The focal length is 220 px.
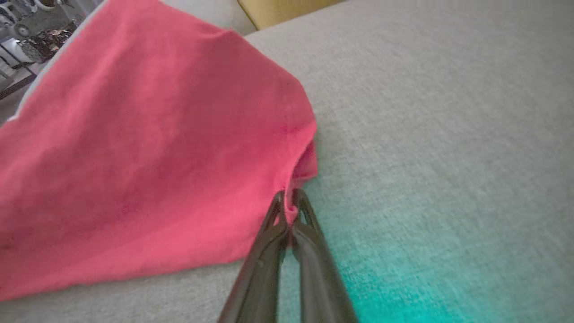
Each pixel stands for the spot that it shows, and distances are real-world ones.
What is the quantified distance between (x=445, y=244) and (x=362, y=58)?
146 mm

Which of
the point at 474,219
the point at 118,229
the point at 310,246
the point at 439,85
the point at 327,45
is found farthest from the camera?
the point at 327,45

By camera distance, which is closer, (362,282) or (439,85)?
(362,282)

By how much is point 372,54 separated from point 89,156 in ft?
0.633

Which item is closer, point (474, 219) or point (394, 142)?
point (474, 219)

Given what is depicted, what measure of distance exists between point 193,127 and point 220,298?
0.258 ft

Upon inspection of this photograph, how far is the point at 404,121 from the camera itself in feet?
0.414

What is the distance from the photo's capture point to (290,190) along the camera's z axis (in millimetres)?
102

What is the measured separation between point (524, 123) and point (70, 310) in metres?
0.252

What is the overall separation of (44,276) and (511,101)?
272mm

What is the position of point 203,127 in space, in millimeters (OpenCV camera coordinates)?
(-41, -25, 108)

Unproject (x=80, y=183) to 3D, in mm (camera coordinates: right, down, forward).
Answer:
(-96, 2, 100)

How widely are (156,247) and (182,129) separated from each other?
59 millimetres

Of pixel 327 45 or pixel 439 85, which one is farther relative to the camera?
pixel 327 45

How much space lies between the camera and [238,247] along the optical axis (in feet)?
0.328

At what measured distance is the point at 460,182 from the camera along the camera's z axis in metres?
0.101

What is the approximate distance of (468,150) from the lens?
0.109m

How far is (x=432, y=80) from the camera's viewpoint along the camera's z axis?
0.141m

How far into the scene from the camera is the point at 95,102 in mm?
93

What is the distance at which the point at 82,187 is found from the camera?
101mm

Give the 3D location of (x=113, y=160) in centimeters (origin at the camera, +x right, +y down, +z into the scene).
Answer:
(-8.1, -0.9, 10.1)

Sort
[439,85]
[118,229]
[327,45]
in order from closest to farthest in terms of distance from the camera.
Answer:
[118,229], [439,85], [327,45]

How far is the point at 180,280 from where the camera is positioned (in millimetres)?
101
